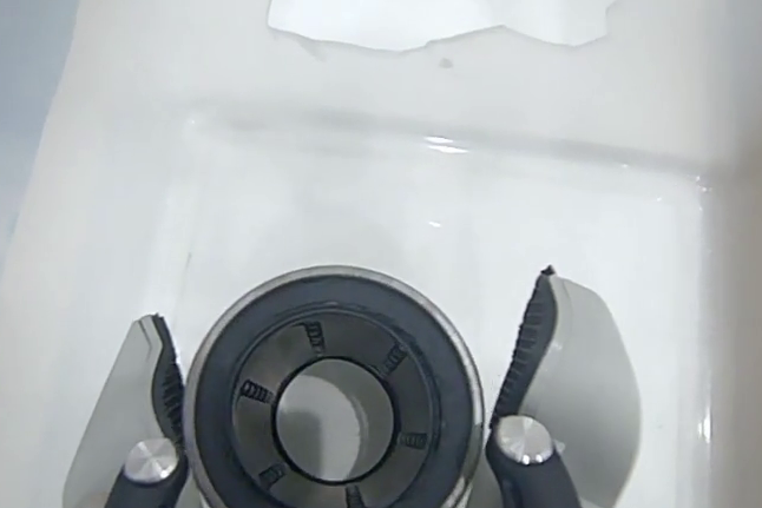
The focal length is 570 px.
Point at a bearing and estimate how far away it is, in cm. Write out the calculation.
Location: (334, 497)
Opposite edges: (189, 418), (484, 418)
Apparent span = 484 - 189 = 295 px
Actual span: about 5.1 cm
Depth = focal length * actual span / apparent span = 570 * 5.1 / 295 = 9.9 cm
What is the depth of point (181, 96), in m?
0.179
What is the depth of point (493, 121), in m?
0.173
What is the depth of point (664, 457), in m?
0.165
